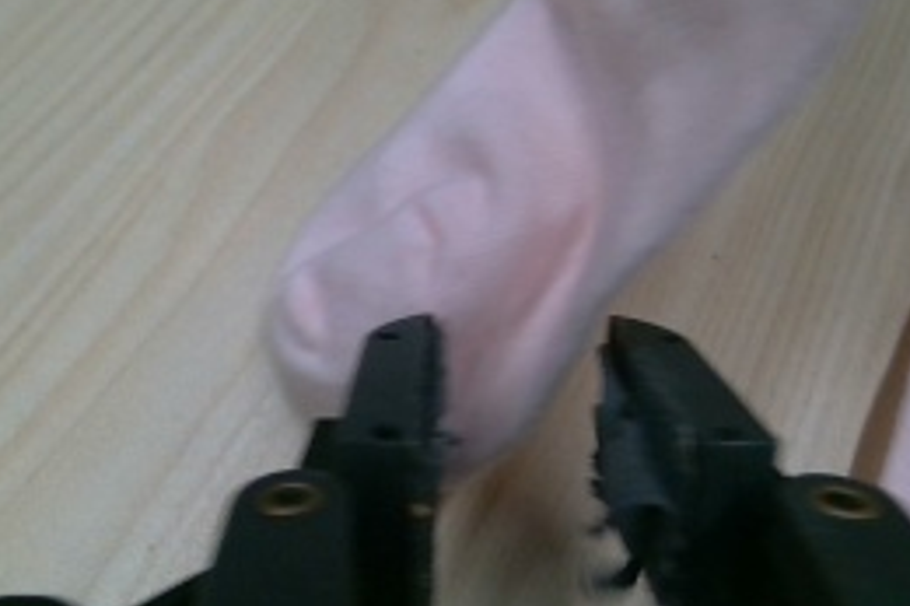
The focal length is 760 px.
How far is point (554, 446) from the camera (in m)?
0.112
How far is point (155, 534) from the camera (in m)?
0.121
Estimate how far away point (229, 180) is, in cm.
15.9
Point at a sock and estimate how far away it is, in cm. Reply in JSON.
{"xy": [484, 159], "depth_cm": 14.1}
